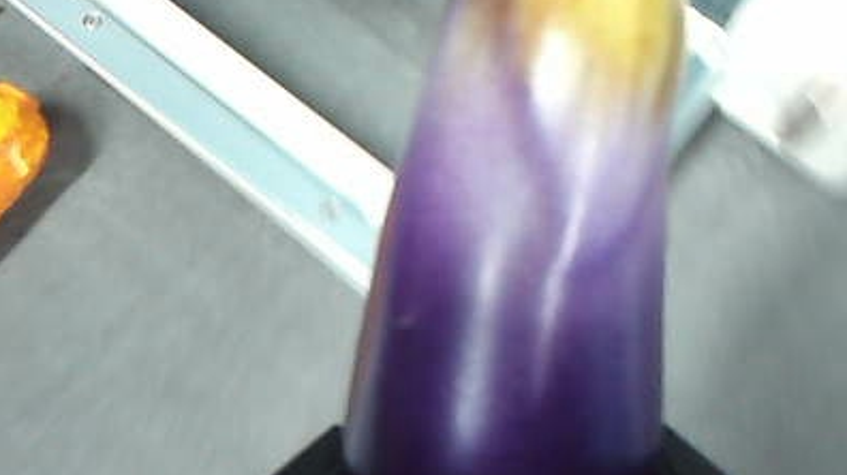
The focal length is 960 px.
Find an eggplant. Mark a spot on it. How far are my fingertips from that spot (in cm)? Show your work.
Where the fingertips would meet: at (497, 455), depth: about 12.3 cm
Eggplant: at (503, 424), depth: about 8.8 cm
Ahead = object depth - fingertip depth = 8.8 - 12.3 = -3.5 cm
Right of the fingertips: about 0.0 cm
Down from the fingertips: about -1.1 cm
Distance = sqrt(ahead^2 + right^2 + down^2) = sqrt((-3.5)^2 + 0.0^2 + (-1.1)^2) = 3.7 cm
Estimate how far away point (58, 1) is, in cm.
41.9
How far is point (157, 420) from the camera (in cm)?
36.8
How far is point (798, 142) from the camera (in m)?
0.389
